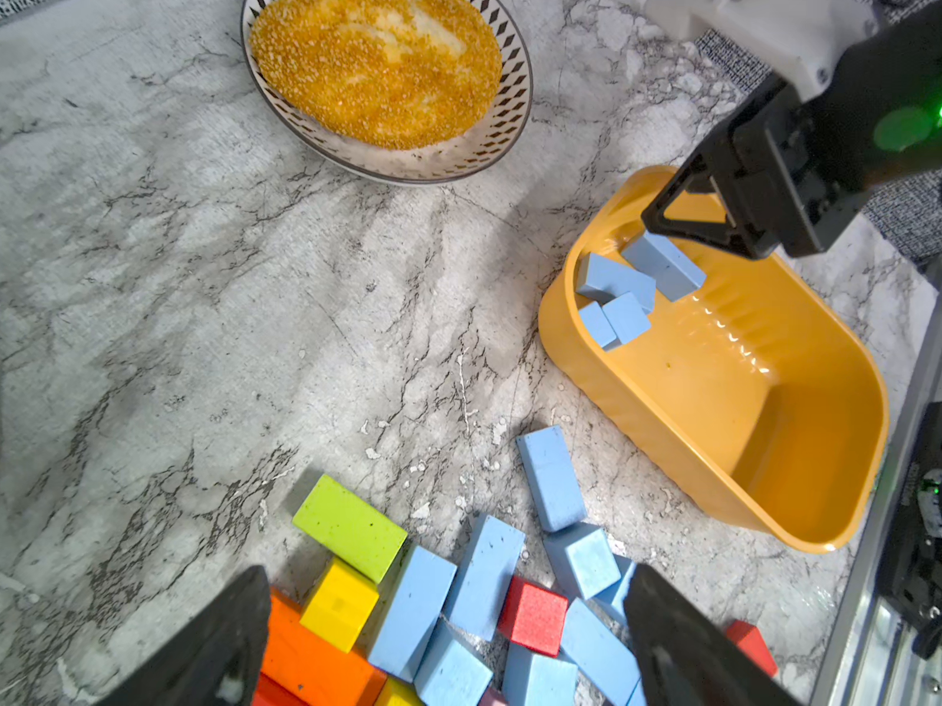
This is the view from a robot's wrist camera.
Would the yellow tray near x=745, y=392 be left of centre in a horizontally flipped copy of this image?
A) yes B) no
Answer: A) yes
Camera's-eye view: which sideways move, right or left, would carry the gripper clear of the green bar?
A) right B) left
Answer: A) right
